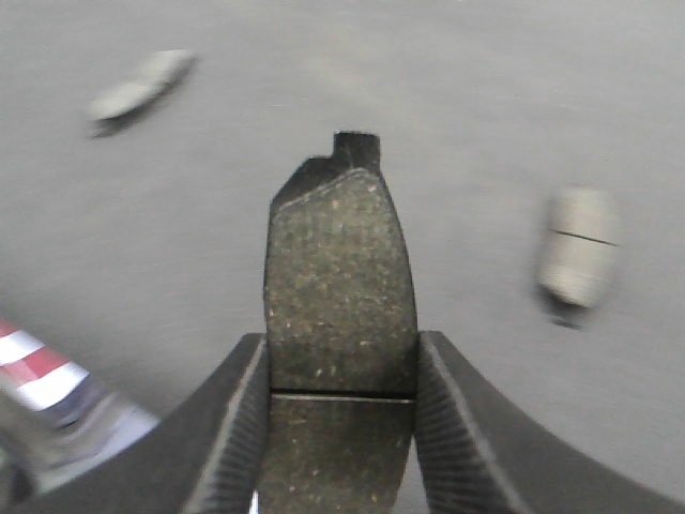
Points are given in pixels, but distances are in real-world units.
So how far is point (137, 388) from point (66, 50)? Approx. 14.3 in.
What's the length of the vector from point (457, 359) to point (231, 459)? Approx. 1.8 in.
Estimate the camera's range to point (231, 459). Approx. 3.2 in.
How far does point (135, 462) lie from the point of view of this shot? Approx. 2.7 in.
